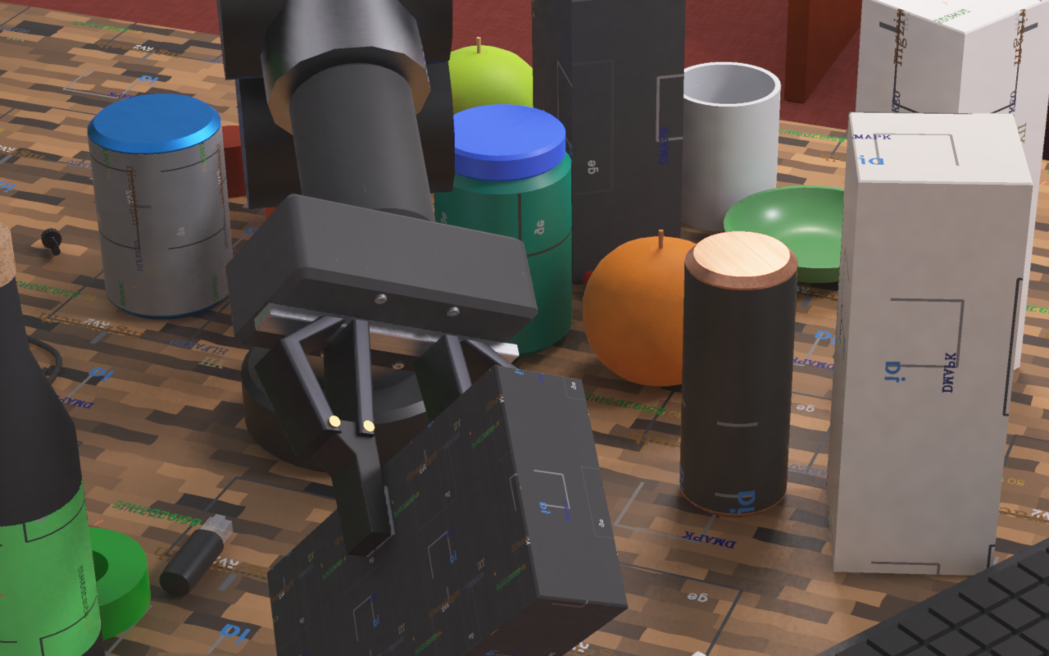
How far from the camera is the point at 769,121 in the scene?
1.374 meters

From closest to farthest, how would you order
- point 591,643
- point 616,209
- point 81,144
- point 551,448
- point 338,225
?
point 551,448 < point 338,225 < point 591,643 < point 616,209 < point 81,144

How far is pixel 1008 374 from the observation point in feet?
3.387

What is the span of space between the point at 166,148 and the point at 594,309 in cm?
25.1

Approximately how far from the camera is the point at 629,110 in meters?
1.293

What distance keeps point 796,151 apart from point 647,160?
0.211 metres

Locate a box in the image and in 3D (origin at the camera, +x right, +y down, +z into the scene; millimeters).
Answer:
(469, 539), at (-20, 76, 830)

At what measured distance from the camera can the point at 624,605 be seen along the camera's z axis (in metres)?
0.808

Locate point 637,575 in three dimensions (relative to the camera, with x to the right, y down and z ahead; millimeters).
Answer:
(53, 117, 1093)

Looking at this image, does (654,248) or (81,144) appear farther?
(81,144)

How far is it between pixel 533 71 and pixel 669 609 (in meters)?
0.426

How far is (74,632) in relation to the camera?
3.192 ft

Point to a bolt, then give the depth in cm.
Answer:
(52, 240), 138.1 cm

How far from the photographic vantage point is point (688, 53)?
343.4 cm

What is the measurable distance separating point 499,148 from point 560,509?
0.431 metres

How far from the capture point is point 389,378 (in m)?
1.175

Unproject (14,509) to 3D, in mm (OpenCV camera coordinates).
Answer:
(-205, 73, 930)

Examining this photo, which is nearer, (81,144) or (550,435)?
(550,435)

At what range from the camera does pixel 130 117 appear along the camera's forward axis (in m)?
1.287
